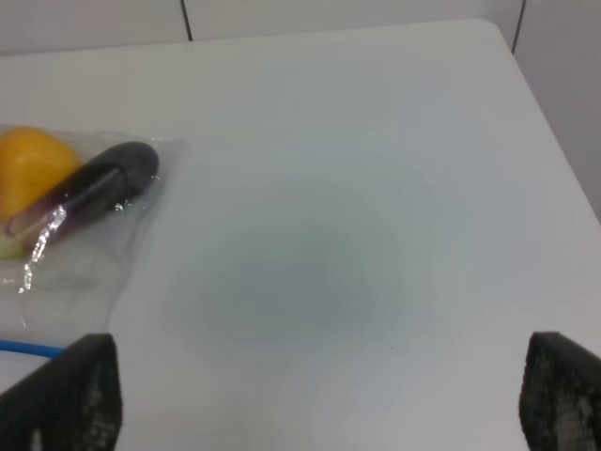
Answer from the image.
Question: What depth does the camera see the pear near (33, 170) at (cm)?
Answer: 46.8

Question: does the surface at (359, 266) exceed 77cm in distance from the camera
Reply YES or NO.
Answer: NO.

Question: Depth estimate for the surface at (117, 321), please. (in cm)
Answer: 39.8

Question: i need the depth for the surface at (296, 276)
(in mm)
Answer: 416

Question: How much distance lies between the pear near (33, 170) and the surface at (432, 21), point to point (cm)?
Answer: 44.8

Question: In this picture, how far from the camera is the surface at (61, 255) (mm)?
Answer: 440

